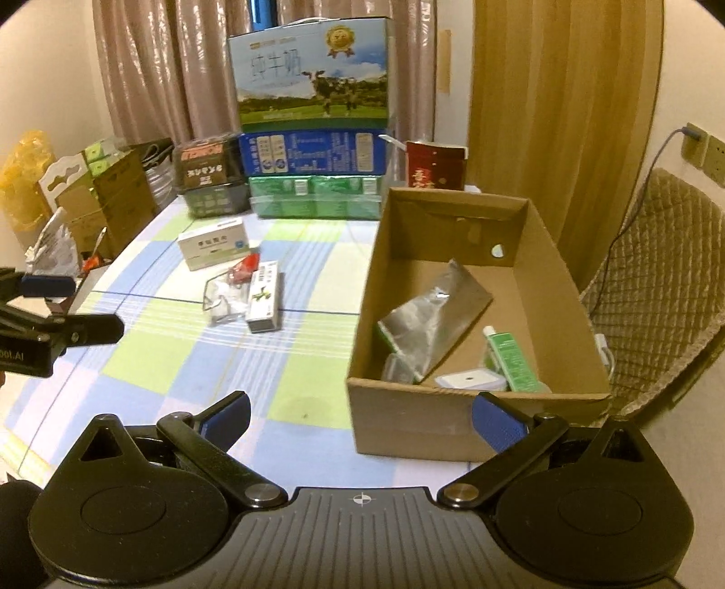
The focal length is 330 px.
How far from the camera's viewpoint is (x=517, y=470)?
0.205 feet

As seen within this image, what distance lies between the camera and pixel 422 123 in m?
1.348

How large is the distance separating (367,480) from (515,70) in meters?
0.798

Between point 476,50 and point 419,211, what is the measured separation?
0.435 meters

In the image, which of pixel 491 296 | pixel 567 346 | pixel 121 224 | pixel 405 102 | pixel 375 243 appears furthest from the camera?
pixel 405 102

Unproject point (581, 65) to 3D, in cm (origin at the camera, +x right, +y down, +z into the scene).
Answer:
(49.6, -55.8, 48.4)

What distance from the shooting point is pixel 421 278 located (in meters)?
0.515

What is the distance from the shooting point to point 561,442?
73mm

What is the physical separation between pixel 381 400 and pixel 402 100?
1.494 m

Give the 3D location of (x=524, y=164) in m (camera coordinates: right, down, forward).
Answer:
(0.394, -0.360, 0.694)

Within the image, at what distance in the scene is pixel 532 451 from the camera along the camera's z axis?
68 millimetres

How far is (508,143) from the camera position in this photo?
2.185 feet

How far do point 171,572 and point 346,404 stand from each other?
34.5cm

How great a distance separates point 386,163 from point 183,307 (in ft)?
1.393

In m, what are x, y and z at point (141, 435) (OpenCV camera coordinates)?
(-0.058, 0.032, 0.072)

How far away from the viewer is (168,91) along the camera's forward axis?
49.22 inches

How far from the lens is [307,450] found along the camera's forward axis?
33.3cm

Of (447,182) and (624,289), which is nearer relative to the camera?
(447,182)

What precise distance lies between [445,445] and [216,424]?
24.2cm

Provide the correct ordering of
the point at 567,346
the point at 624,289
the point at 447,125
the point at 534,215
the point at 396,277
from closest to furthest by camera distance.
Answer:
1. the point at 567,346
2. the point at 534,215
3. the point at 396,277
4. the point at 624,289
5. the point at 447,125

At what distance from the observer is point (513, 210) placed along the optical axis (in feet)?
1.470

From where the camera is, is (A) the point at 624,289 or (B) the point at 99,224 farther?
(B) the point at 99,224

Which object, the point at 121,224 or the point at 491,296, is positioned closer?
the point at 491,296
